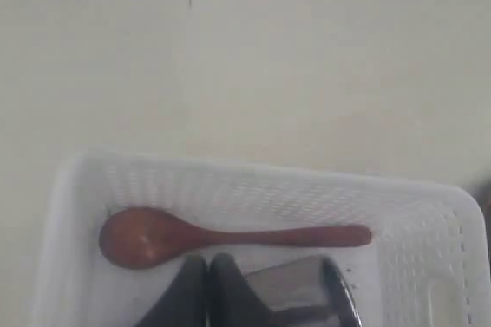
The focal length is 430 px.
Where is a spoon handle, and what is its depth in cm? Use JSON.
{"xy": [353, 234], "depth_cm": 29.3}
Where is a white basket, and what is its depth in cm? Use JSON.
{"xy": [83, 316], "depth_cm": 26.7}
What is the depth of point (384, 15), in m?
0.373
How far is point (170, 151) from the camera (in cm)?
30.8
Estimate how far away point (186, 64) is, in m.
0.330
